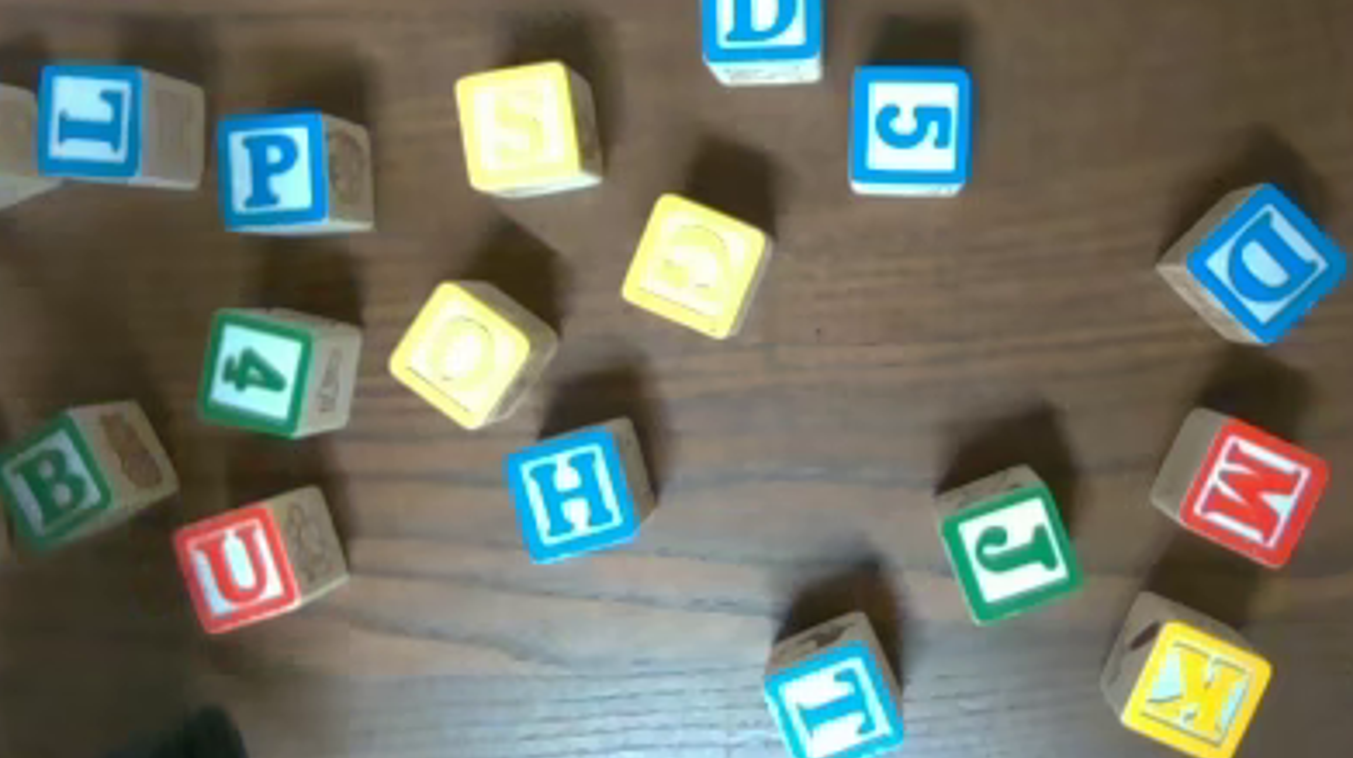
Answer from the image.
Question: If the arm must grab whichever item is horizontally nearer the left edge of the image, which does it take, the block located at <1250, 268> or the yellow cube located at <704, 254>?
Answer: The yellow cube.

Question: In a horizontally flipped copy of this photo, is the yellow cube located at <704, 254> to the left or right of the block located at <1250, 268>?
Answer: Right.

